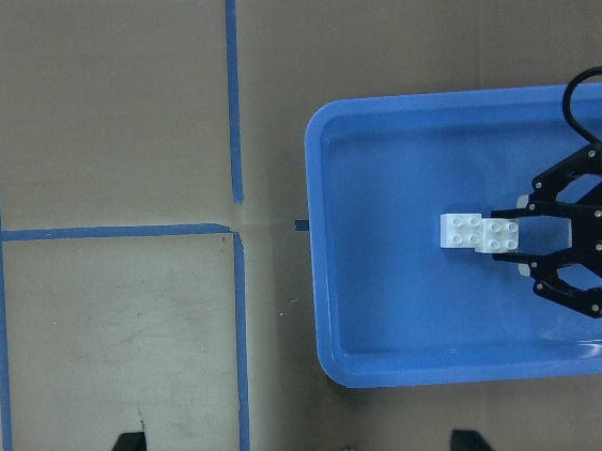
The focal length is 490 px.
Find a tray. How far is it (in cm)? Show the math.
Position in the image: (413, 312)
Edges: (443, 93), (462, 381)
Size in pixels = sqrt((462 - 443)^2 + (381 - 93)^2) = 289 px
True size: about 26.6 cm
Depth = focal length * true size / size in pixels = 490 * 26.6 / 289 = 45.1 cm
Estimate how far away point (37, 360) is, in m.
0.499
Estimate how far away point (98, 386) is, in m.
0.499
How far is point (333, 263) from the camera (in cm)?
48.5
